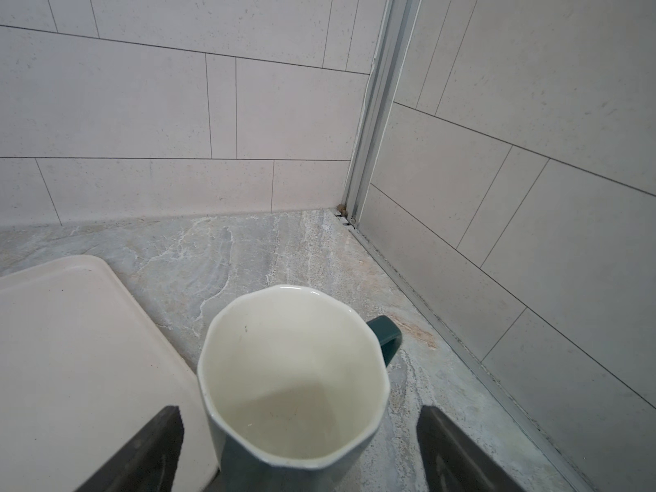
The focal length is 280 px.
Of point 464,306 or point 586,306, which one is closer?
point 586,306

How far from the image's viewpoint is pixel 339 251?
16.55 inches

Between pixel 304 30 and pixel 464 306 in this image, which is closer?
pixel 464 306

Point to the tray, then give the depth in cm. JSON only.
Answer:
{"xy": [24, 362], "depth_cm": 19.6}

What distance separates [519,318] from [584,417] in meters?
0.083

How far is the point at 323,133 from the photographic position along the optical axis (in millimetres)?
474

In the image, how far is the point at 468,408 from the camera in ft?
0.824

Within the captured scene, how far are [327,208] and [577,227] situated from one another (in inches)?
14.23

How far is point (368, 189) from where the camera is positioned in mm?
487

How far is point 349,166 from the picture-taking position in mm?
525

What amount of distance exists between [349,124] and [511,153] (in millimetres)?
266

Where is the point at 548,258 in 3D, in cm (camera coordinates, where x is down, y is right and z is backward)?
(1.1, 19.1, -26.5)

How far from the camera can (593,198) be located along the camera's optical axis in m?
0.236

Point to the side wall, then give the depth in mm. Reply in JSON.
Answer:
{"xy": [557, 234], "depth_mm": 259}

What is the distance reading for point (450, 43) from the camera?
0.347 meters

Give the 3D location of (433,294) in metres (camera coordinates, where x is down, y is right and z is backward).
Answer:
(0.061, 0.136, -0.380)

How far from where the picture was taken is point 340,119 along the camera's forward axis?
476 millimetres

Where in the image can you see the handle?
[386, 336]

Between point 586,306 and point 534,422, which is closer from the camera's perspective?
point 586,306

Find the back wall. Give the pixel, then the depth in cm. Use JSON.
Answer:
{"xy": [131, 107], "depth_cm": 33.8}

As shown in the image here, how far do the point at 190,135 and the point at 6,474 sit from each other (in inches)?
14.55
